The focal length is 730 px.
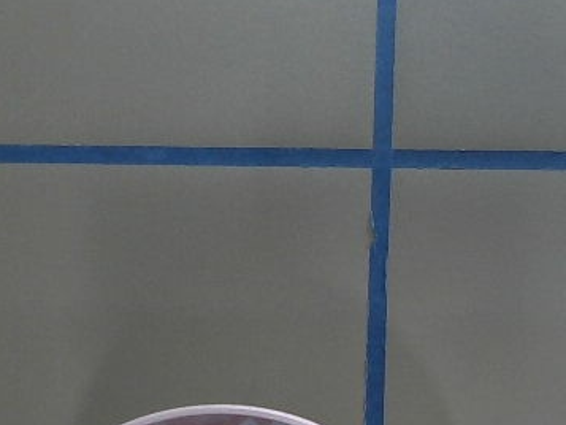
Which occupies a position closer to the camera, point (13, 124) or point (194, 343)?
point (194, 343)

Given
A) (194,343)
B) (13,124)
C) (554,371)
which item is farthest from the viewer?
(13,124)

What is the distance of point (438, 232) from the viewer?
37.8 centimetres

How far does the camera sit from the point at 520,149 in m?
0.376

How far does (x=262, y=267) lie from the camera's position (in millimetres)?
390

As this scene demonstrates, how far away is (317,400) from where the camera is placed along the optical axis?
1.238 feet

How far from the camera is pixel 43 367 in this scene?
402mm

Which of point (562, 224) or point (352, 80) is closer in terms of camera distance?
point (562, 224)

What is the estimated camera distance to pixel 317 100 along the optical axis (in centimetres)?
39.5

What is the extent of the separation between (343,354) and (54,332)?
6.12 inches

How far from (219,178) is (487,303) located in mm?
156

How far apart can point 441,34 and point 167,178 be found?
6.50 inches

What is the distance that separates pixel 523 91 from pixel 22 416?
31.7 cm

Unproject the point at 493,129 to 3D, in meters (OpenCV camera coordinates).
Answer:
(0.110, -0.044, 0.380)

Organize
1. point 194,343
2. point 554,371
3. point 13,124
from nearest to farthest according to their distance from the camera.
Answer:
point 554,371 < point 194,343 < point 13,124

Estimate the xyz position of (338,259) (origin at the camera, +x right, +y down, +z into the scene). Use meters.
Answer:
(0.029, 0.025, 0.384)

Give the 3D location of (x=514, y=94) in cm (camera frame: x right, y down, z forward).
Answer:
(12.1, -6.2, 38.0)

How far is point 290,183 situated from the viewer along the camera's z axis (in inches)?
15.46

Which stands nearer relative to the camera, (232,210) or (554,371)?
(554,371)

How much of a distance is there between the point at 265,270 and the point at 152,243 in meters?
0.063

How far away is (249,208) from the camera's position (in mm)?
394

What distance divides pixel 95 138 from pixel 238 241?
9.6 cm

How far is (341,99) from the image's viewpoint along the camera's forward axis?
0.393m
